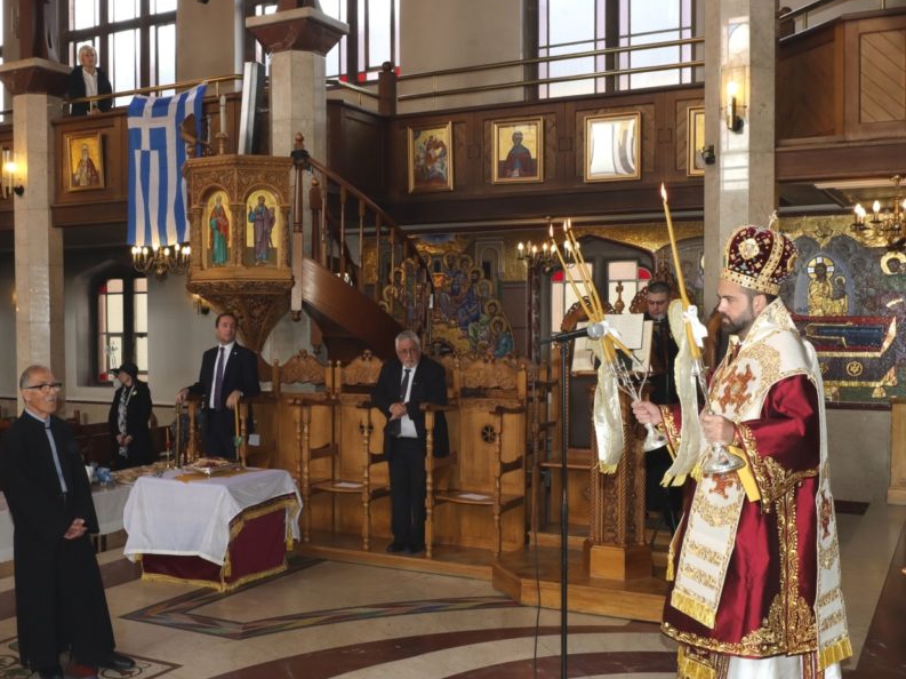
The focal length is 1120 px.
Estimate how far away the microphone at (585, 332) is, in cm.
397.7
